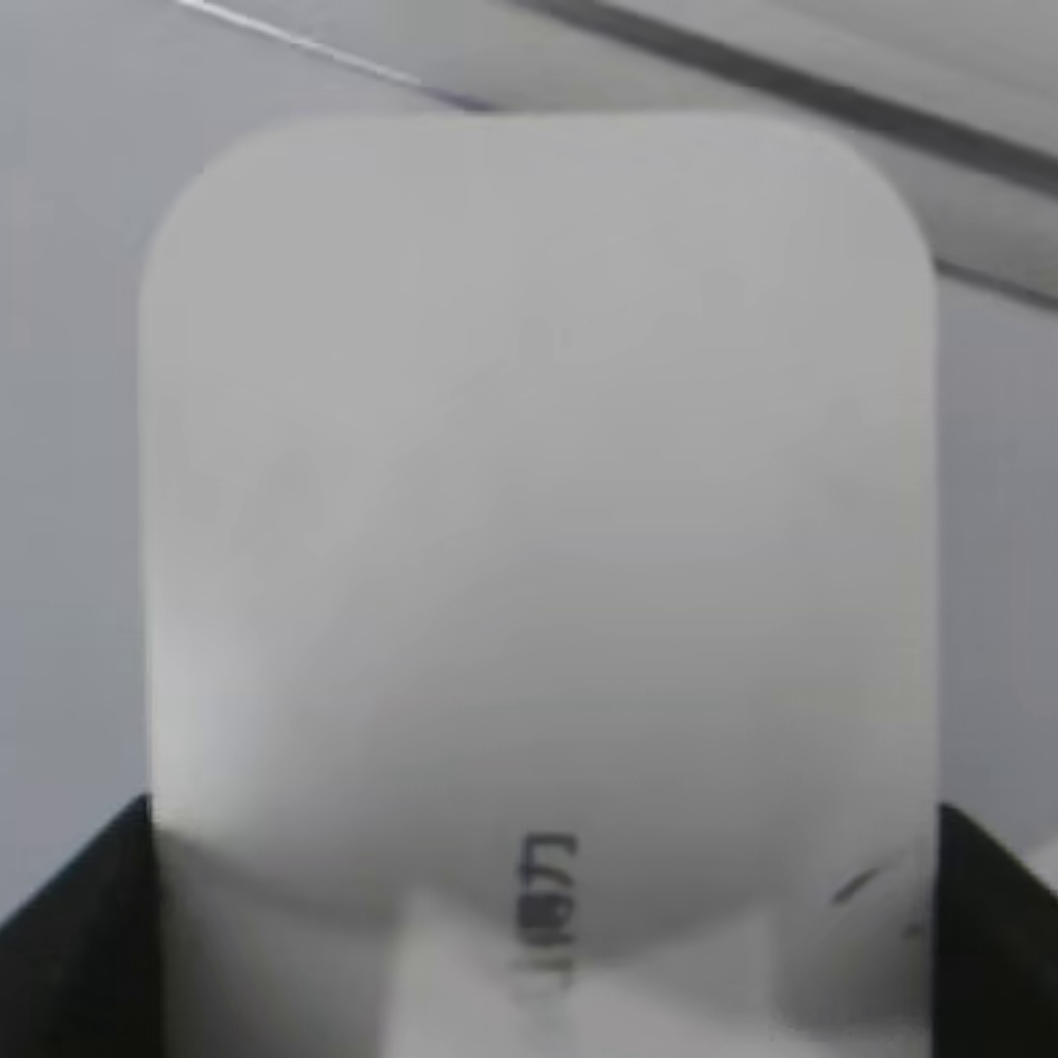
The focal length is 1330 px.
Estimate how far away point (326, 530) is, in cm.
10.0
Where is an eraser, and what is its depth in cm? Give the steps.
Pixel: (535, 541)
Edges: (150, 708), (937, 708)
Span in pixels = 937 - 150 = 787 px
Physical span ≈ 6.0 cm
Depth = focal length × physical span / span in pixels = 1330 × 6.0 / 787 = 10.1 cm
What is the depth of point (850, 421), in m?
0.099
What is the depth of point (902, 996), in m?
0.103
